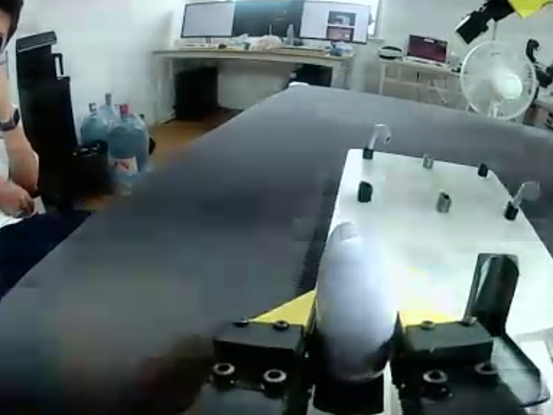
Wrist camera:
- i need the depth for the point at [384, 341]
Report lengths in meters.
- 0.080 m.
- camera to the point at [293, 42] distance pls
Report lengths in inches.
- 86.9 in.
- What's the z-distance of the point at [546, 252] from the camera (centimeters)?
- 14.7 cm.
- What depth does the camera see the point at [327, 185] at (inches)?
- 9.7 in.
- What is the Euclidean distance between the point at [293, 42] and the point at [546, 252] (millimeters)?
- 2469 mm.
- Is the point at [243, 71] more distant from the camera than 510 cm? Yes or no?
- No.
